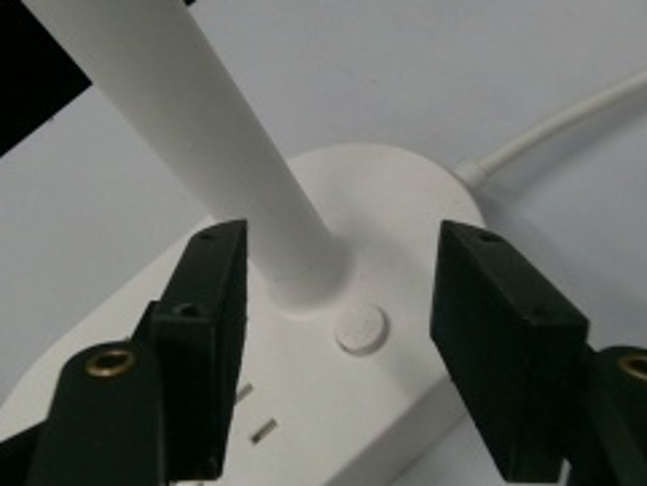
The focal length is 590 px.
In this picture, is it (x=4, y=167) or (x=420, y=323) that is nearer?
(x=420, y=323)

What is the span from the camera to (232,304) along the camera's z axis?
8.2 cm

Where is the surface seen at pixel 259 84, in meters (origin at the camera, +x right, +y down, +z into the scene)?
(-0.033, -0.080, 0.292)

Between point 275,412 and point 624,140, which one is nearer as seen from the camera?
point 275,412

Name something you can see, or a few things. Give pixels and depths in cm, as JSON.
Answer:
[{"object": "round button", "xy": [361, 328], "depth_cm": 15.8}]

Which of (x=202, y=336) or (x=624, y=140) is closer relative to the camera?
(x=202, y=336)

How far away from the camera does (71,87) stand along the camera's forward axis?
1.385ft

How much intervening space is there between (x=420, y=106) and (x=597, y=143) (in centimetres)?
7.0

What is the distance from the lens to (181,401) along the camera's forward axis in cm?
7.2

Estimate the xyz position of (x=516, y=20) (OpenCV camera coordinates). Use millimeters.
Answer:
(82, -95, 250)

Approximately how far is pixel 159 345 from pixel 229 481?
0.306 ft

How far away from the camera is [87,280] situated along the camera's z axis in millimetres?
255

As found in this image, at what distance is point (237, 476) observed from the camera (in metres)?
0.15

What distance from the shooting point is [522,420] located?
76mm

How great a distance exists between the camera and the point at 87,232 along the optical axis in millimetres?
274

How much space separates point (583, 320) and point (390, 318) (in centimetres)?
8.8

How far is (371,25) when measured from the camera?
0.934 feet
